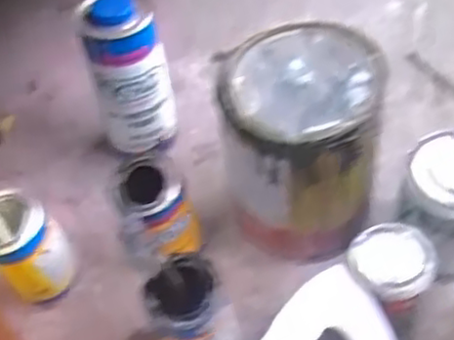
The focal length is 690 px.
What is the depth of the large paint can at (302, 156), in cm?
71.9
